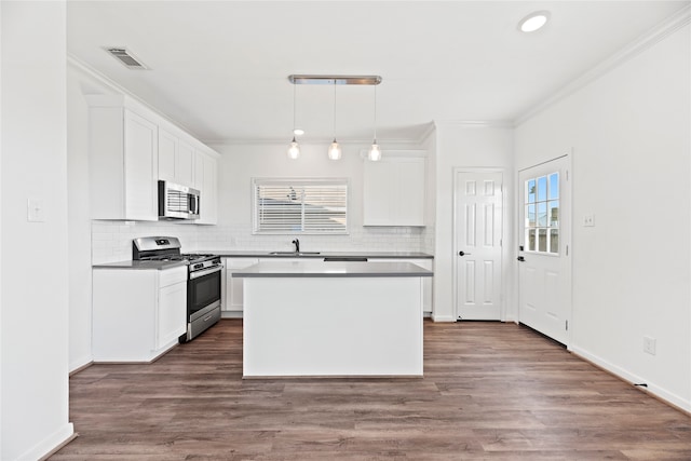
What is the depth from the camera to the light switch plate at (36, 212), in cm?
182.3
